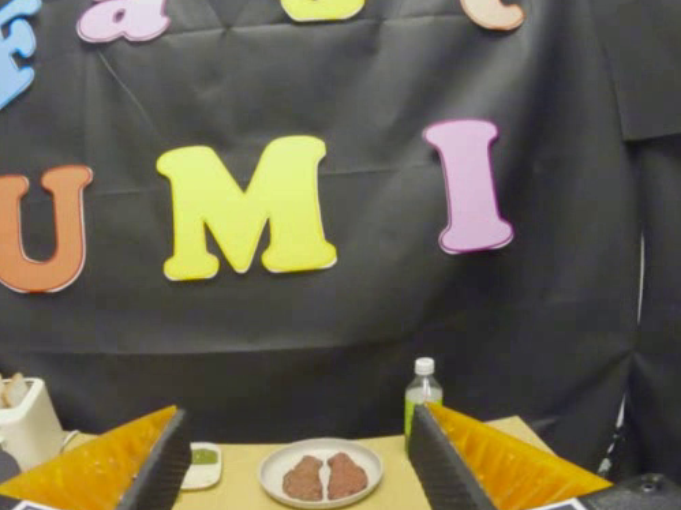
Input: From the camera, how far is the spot at pixel (x=519, y=156)? In m, please. Tell me briefly.
Output: It's 0.902 m away.
Input: What's the depth of the spot at pixel (x=171, y=123) in this frame? In m, please. Tell me briefly.
Output: Close to 0.844 m.
Input: So how far is the spot at pixel (x=400, y=293) from the spot at pixel (x=369, y=434)? In m, please. Tell me briefly.
Output: Straight line: 0.369 m.
Input: How much farther than the spot at pixel (x=238, y=469) is the spot at pixel (x=141, y=33) from the camera? In m, please. Tell me briefly.
Output: I'd say 0.131 m.
Input: I'd like the distance from the camera to the spot at pixel (x=369, y=434). In m, please. Tell me briefly.
Output: Approximately 0.909 m.
Input: how far away is the spot at pixel (x=400, y=293) from the camera in this shot
In m, please. Tell me briefly.
Output: 0.897 m, roughly.
Input: Between the spot at pixel (x=519, y=156) and the spot at pixel (x=461, y=25), what's the distance? In m, please. Tell me briefly.
Output: roughly 0.394 m
Input: Estimate depth: the spot at pixel (x=461, y=25). In m, please. Tell me briefly.
Output: Estimated at 0.903 m.
